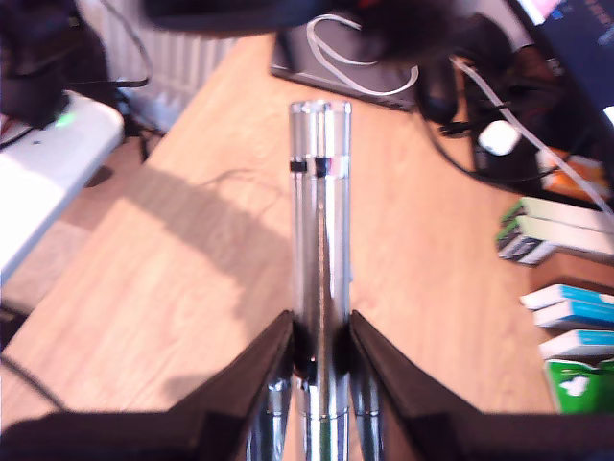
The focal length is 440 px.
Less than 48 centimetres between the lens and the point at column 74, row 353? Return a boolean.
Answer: True
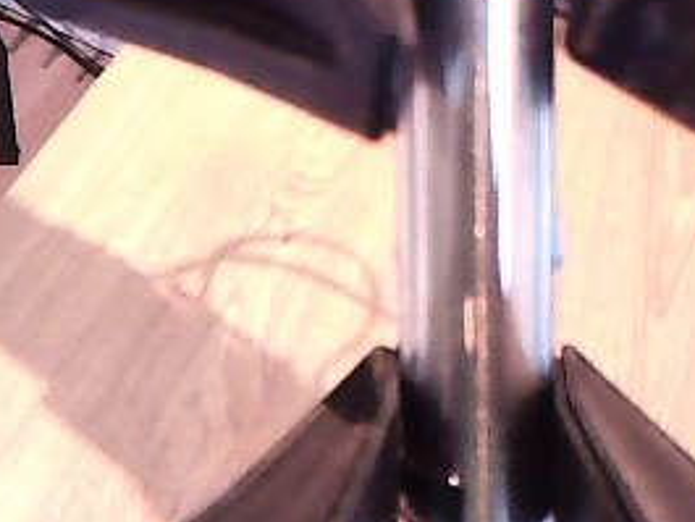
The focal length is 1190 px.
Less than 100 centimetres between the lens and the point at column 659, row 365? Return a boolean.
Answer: True
